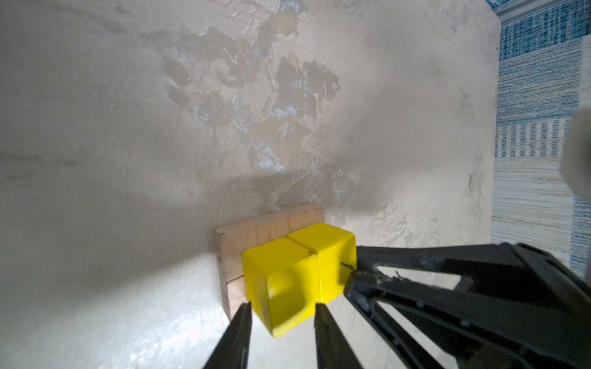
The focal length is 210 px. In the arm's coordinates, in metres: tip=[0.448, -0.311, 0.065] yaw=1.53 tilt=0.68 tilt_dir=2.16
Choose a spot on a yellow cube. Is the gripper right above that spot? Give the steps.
Yellow cube: at (282, 279)
Spot straight below the gripper: (280, 296)
Gap right in the picture ≈ 0.001 m
Gap up in the picture ≈ 0.007 m
Picture right, in the arm's axes = (cos(yaw), sin(yaw)) = (cos(1.53), sin(1.53)) = (0.041, 0.999)
Picture up, in the arm's axes = (-sin(yaw), cos(yaw)) = (-0.999, 0.041)
Move = gap right × picture right + gap up × picture up = 0.001 × (0.041, 0.999) + 0.007 × (-0.999, 0.041) = (-0.007, 0.001) m
New position = tip + move = (0.448, -0.311) + (-0.007, 0.001) = (0.441, -0.310) m
Distance to move = √((-0.007)² + 0.001²) = 0.007 m
Lined up (within 0.02 m)? 0.007 < 0.02, so yes
